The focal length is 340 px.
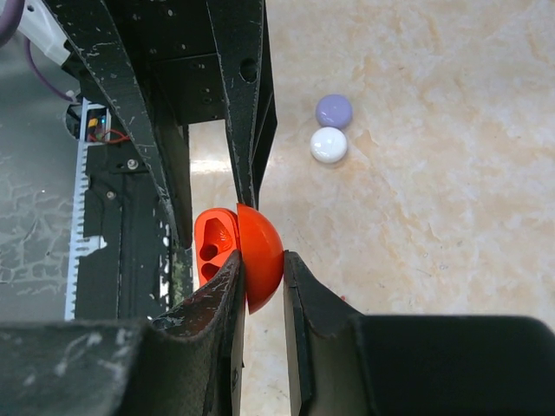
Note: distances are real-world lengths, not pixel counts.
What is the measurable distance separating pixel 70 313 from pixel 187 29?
39.6 centimetres

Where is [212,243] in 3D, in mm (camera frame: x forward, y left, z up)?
(156, 30, -15)

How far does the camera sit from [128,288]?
419 millimetres

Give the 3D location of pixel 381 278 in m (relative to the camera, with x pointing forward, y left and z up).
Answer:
(0.415, -0.128, -0.083)

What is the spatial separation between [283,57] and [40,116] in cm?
36.5

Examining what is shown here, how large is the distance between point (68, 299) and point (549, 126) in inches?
26.54

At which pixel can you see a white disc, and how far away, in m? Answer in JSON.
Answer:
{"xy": [329, 145], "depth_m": 0.441}

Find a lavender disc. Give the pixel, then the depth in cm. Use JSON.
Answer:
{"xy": [334, 110], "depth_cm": 45.6}

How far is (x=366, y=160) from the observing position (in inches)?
17.99

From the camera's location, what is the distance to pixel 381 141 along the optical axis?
18.28 inches

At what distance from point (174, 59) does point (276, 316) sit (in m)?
0.321

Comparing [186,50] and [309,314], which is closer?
[309,314]

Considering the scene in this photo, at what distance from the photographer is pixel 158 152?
0.504 ft

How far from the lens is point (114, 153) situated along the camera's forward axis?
18.16 inches

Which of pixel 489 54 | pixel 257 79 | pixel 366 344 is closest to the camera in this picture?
pixel 366 344

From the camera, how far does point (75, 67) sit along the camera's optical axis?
35.6 cm

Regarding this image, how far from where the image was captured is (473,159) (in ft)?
1.488

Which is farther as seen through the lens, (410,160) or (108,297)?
(410,160)

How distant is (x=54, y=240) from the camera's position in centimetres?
43.6
